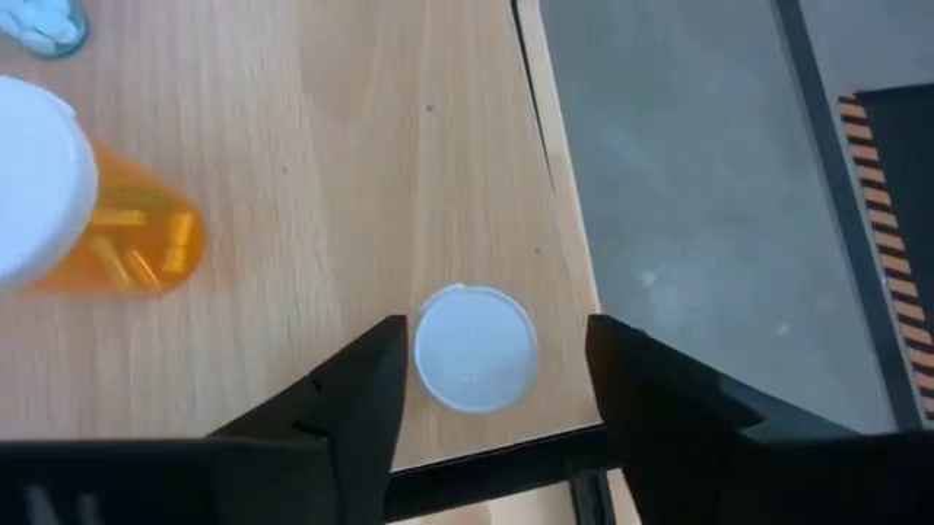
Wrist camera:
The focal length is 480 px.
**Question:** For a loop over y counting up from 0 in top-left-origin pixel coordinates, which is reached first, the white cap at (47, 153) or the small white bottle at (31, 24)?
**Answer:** the small white bottle

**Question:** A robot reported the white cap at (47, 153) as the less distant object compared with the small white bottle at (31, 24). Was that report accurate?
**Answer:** yes

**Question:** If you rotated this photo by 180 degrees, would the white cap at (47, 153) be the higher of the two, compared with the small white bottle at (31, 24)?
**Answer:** yes

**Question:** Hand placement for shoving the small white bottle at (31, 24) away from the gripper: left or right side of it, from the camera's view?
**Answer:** right

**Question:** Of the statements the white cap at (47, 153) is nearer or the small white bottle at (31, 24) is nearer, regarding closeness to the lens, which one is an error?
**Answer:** the small white bottle is nearer

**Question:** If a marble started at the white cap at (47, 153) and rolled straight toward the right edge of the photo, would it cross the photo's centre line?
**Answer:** yes

